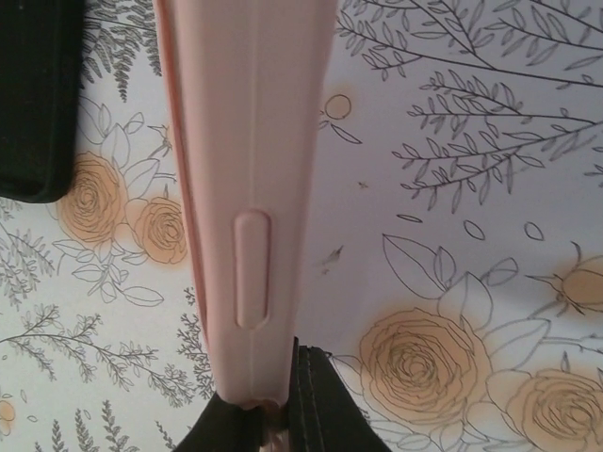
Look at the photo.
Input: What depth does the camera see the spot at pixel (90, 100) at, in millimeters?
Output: It's about 162 millimeters away.
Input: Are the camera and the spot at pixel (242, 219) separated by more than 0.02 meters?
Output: Yes
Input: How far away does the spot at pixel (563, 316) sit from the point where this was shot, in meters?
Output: Roughly 0.120 meters from the viewpoint.
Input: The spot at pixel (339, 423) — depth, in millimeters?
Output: 61 millimeters or so.
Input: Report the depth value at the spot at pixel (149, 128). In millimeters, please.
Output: Maybe 155 millimeters.
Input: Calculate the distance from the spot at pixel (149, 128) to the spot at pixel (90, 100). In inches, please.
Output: My estimate is 1.3 inches.
